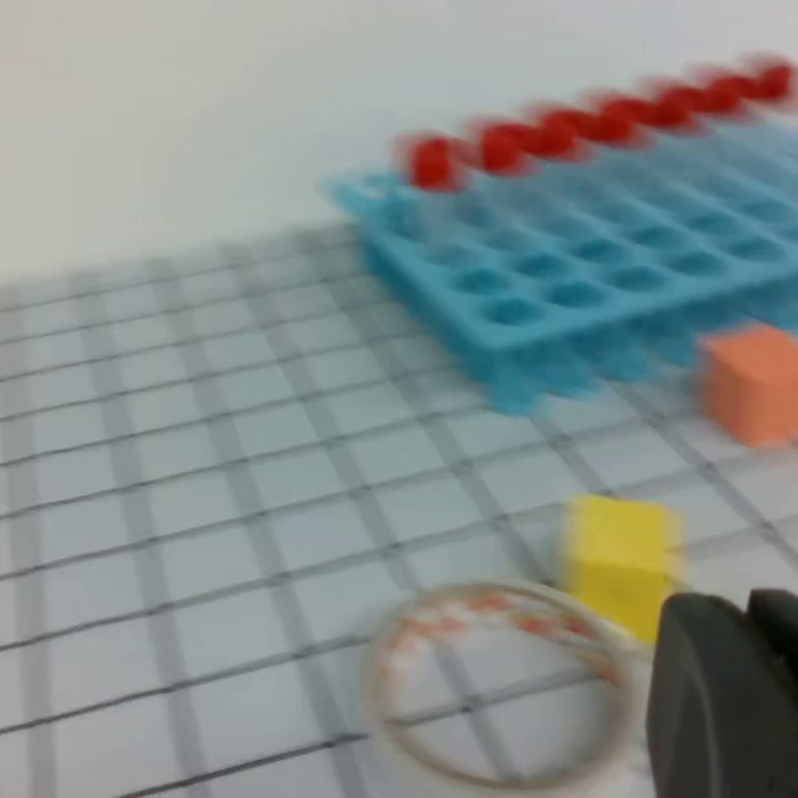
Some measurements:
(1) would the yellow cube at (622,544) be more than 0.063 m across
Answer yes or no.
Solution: No
